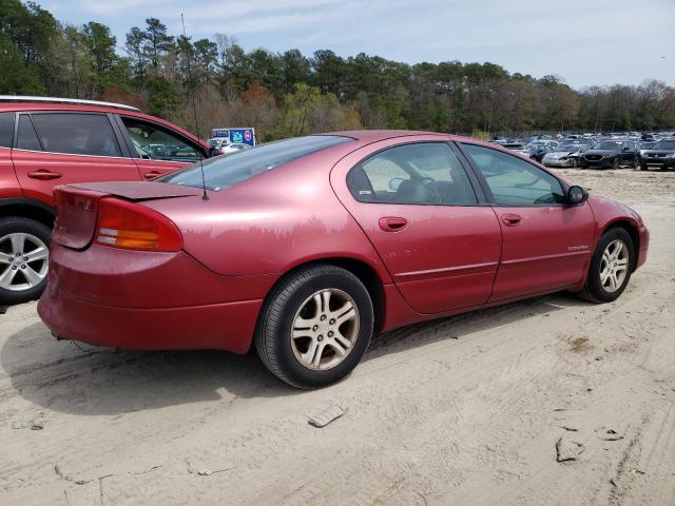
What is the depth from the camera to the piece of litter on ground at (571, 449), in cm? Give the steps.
Edges: (555, 449), (584, 449)
True size parallel to the image plane ≈ 13.5 cm
Size in pixels = 584 - 555 = 29 px
Focal length ≈ 570 px
Depth = focal length · true size / size in pixels = 570 · 13.5 / 29 = 265.3 cm
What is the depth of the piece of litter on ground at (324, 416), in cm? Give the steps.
Edges: (311, 426), (343, 407)
True size parallel to the image plane ≈ 18.7 cm
Size in pixels = √((343 - 311)² + (426 - 407)²) = 37 px
Depth = focal length · true size / size in pixels = 570 · 18.7 / 37 = 288.1 cm
